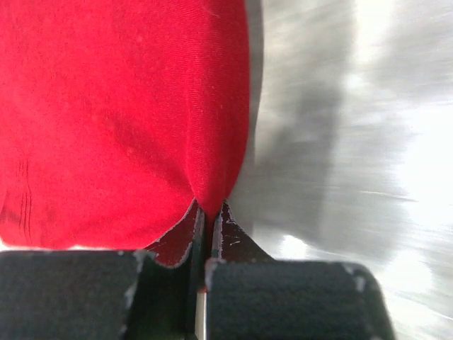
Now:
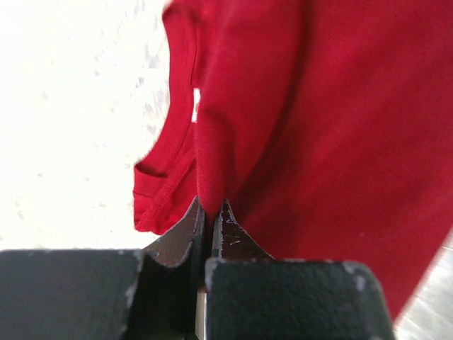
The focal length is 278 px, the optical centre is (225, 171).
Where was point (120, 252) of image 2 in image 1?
on the gripper
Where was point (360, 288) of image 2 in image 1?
on the gripper
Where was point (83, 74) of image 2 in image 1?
out of view
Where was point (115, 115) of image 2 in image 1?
out of view
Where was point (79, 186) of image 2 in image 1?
out of view
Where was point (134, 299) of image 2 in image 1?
on the gripper
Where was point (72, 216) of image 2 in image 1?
out of view
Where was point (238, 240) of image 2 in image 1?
on the gripper
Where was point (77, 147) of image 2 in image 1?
out of view
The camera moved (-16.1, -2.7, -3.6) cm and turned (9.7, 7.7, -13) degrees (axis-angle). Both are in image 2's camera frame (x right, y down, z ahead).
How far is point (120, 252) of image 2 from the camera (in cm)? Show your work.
Match in image 1: it moves with the camera, so can't triangulate
Estimated depth ≈ 3.4 cm
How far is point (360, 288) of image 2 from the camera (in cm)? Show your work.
Match in image 1: it moves with the camera, so can't triangulate
Estimated depth ≈ 3.1 cm
